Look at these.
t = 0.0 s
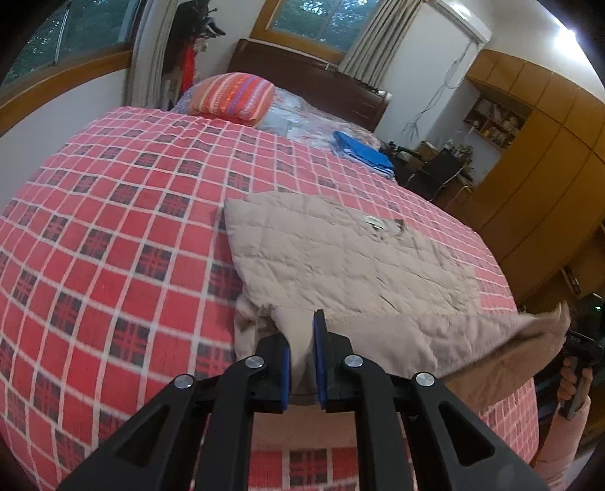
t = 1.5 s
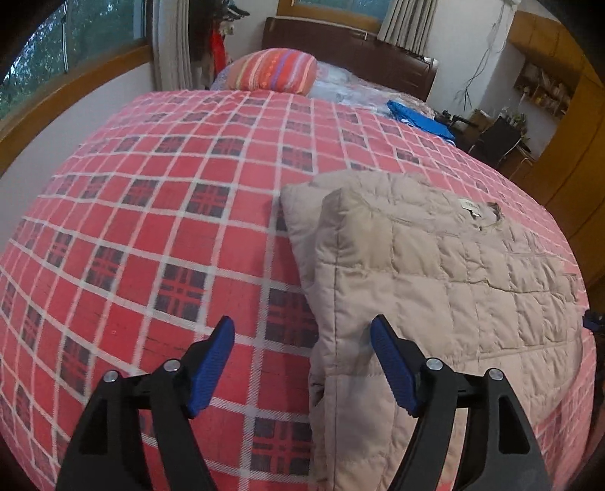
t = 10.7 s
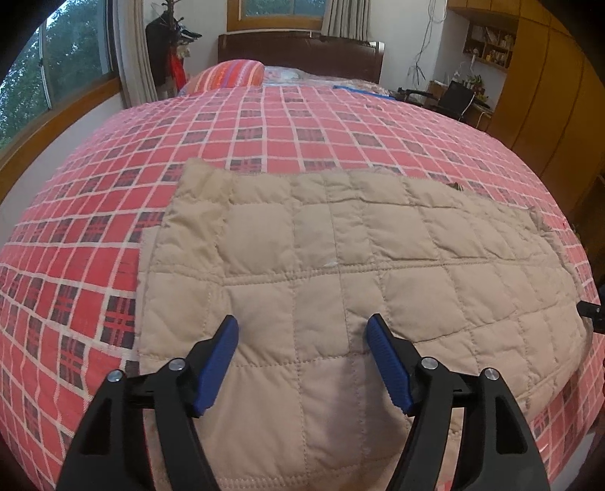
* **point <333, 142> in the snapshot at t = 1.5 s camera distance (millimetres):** 315
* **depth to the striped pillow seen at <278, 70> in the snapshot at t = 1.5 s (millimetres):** 863
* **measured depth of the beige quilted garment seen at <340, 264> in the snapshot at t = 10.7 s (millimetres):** 143
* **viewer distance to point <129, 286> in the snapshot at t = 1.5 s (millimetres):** 157
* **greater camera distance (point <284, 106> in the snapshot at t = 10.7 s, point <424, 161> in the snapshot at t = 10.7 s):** point <284, 106> in the snapshot at t = 10.7 s
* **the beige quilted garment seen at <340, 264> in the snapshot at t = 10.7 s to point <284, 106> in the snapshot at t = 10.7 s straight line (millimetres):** 413
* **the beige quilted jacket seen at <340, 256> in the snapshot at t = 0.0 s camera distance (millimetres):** 312
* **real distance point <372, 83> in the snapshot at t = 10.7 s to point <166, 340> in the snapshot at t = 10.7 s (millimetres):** 2753
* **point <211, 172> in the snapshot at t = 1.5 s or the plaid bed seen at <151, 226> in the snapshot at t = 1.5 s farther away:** point <211, 172> in the snapshot at t = 1.5 s
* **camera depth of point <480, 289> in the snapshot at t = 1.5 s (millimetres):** 154
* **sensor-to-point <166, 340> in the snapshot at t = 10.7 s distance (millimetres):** 97
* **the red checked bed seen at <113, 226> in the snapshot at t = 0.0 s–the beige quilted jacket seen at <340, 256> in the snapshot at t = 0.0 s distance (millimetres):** 317
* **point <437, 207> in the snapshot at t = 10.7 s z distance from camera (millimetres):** 182
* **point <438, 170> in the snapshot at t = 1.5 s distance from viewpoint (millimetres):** 337
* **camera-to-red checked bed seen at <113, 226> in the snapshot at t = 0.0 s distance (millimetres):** 230
